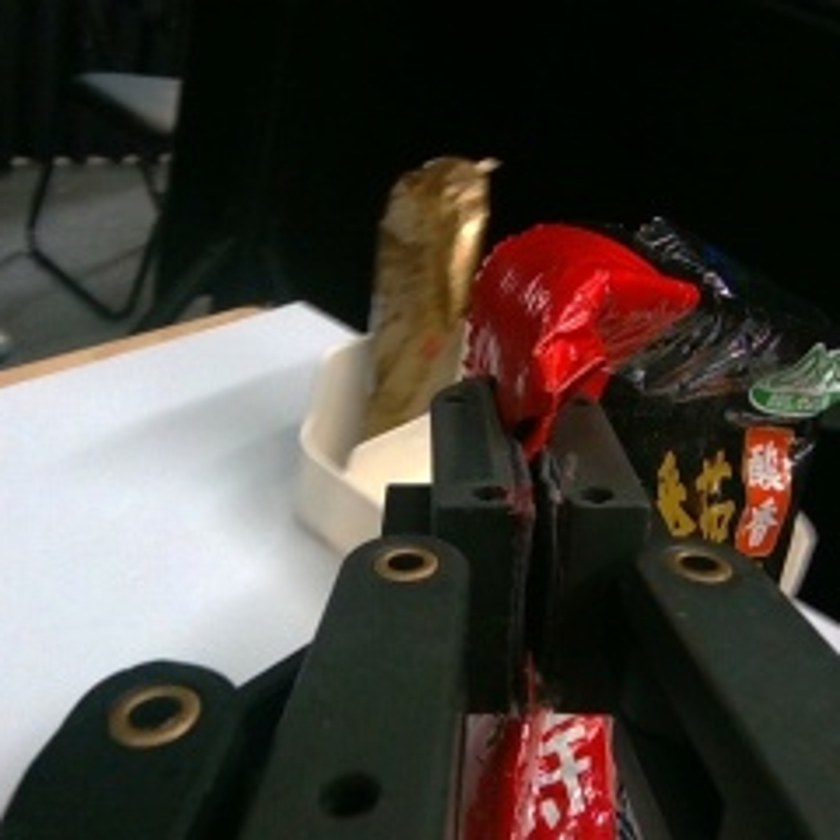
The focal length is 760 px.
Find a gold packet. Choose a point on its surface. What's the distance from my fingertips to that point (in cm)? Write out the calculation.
Where the fingertips would meet: pixel (502, 471), depth ≈ 11.4 cm
Gold packet: pixel (428, 246), depth ≈ 35.8 cm
Ahead = object depth - fingertip depth = 35.8 - 11.4 = 24.4 cm
Right of the fingertips ≈ -1.4 cm
Down from the fingertips ≈ -9.0 cm
Distance = sqrt(ahead^2 + right^2 + down^2) = sqrt(24.4^2 + (-1.4)^2 + (-9.0)^2) = 26.0 cm
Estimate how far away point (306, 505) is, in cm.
38.8
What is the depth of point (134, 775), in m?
0.05
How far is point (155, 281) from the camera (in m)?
1.47
